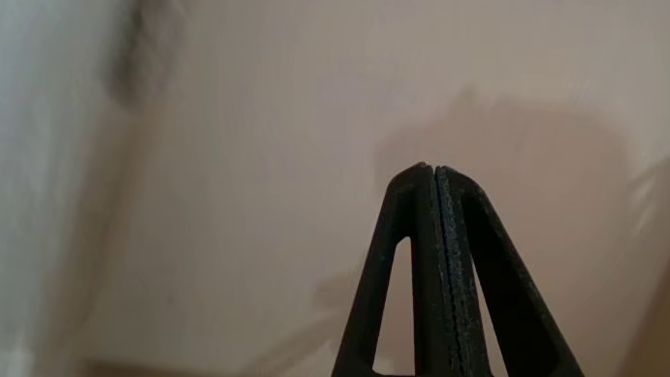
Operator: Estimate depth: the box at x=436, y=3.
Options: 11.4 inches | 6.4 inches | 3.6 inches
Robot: 11.4 inches
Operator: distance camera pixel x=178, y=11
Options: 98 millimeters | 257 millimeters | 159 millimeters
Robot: 257 millimeters
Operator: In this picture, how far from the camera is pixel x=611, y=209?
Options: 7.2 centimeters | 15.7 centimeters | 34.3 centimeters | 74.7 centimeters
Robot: 34.3 centimeters
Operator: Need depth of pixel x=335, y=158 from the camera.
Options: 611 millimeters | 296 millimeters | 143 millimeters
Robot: 296 millimeters
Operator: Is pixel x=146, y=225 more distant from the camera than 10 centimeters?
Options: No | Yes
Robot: Yes
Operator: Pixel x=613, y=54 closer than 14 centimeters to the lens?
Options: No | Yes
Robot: No
